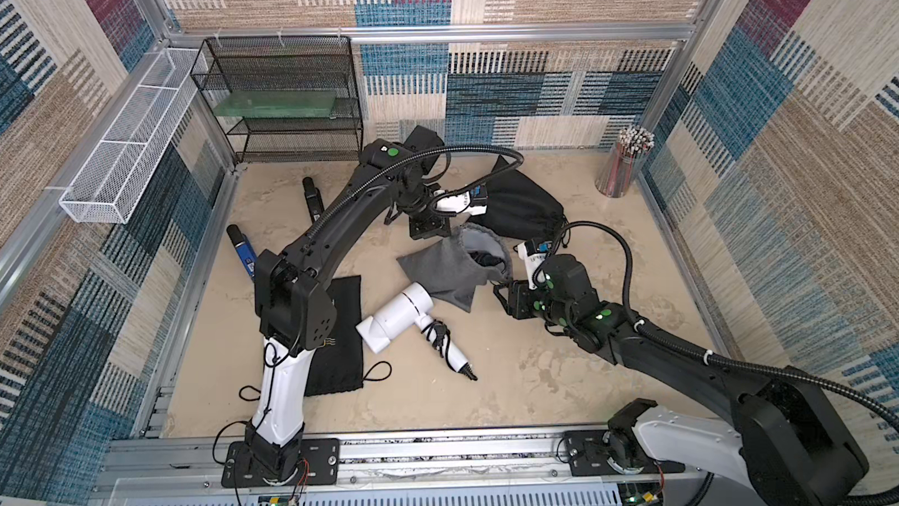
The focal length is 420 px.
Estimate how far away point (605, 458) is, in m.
0.745
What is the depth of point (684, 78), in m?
1.038
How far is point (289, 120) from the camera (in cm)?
117.9
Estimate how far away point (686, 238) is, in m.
1.056
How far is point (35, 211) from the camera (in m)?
0.616
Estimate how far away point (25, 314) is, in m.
0.613
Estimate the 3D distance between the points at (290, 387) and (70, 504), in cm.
45.8
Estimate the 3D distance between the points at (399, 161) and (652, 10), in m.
0.744
